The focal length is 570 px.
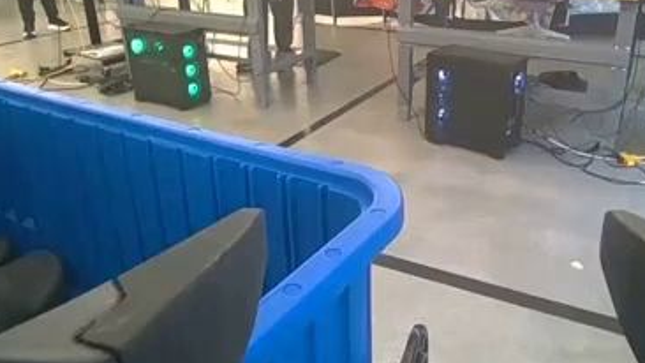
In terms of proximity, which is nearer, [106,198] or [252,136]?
[106,198]

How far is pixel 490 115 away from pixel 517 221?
68.4cm

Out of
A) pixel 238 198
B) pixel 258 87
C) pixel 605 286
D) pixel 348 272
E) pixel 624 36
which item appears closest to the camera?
pixel 348 272

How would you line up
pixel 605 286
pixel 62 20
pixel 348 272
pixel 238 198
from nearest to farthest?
pixel 348 272 < pixel 238 198 < pixel 605 286 < pixel 62 20

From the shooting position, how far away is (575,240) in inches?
83.85

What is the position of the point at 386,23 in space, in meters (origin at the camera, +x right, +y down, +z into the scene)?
(0.645, -1.559, 5.494)

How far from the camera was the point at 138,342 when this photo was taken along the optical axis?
0.065m

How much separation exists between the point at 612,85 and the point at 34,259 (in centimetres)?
294.4

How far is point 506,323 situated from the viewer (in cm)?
175.4

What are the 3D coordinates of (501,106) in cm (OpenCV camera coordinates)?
(87.9, -36.7, 268.8)

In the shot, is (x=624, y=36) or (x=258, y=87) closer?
(x=624, y=36)

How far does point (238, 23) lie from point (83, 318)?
355.8cm

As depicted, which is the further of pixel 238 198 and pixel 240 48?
pixel 240 48

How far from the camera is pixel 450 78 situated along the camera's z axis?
283.8cm

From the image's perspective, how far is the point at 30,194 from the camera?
1.830 feet

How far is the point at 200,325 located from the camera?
0.080m

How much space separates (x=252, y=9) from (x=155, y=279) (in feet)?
11.513

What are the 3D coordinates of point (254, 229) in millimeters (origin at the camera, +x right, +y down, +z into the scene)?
(-11, 8, 102)

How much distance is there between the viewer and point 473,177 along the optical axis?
8.690 feet

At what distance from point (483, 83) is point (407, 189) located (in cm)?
66.8

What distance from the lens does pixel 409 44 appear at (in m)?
3.136

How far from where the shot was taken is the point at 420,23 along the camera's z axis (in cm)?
312.2

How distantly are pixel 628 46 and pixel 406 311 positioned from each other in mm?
1713
